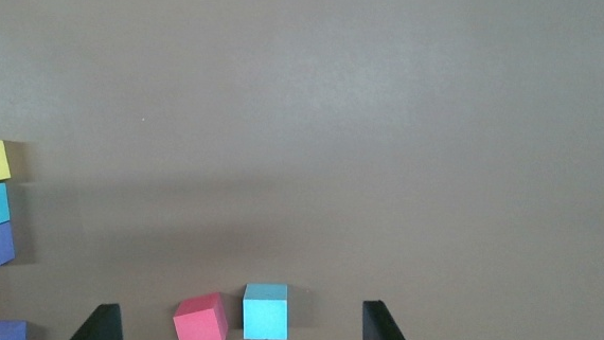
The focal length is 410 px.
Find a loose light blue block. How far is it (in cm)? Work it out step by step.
Location: (266, 311)
Edge pixels: (243, 311), (287, 311)
Span in pixels = 287 - 243 = 44 px
Real span ≈ 6.2 cm
Depth = focal length · real span / span in pixels = 410 · 6.2 / 44 = 57.8 cm
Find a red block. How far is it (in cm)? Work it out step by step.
Location: (200, 322)
Edge pixels: (175, 330), (226, 318)
Span in pixels = √((226 - 175)² + (330 - 318)²) = 52 px
Real span ≈ 7.4 cm
Depth = focal length · real span / span in pixels = 410 · 7.4 / 52 = 58.3 cm
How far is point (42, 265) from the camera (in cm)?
63.3
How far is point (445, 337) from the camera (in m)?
0.622
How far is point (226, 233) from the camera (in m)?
0.619
